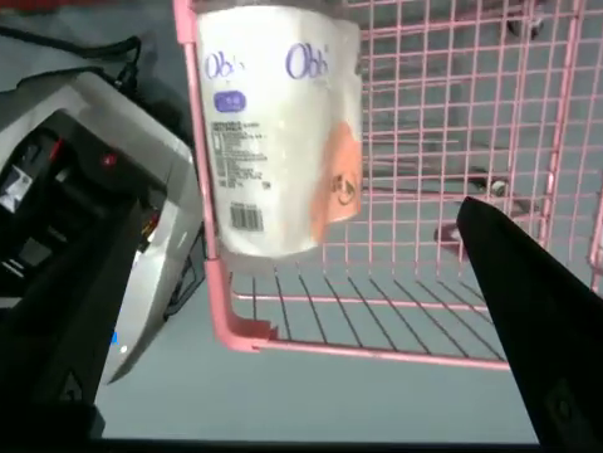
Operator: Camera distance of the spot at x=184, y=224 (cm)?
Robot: around 80.4cm
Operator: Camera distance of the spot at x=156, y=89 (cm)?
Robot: around 91.6cm
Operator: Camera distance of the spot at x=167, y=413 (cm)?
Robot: around 106.4cm
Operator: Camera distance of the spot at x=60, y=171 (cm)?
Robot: around 77.6cm
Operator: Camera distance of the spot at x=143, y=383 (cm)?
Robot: around 103.2cm
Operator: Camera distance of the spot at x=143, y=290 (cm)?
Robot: around 81.5cm
